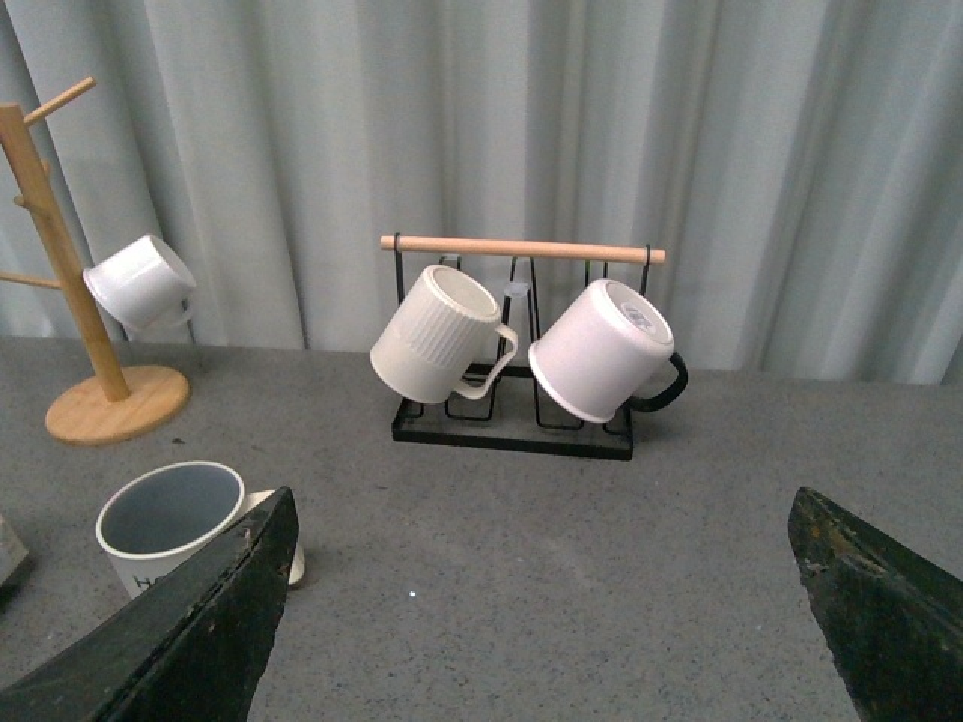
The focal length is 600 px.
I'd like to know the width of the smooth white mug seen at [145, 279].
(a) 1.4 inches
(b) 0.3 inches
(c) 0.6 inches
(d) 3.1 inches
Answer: d
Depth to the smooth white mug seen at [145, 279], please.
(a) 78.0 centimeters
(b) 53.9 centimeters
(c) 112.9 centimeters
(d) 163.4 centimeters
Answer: b
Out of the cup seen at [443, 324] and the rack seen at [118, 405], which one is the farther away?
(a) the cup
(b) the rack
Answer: b
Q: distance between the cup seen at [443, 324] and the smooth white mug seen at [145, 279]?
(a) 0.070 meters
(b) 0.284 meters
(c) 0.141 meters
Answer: b
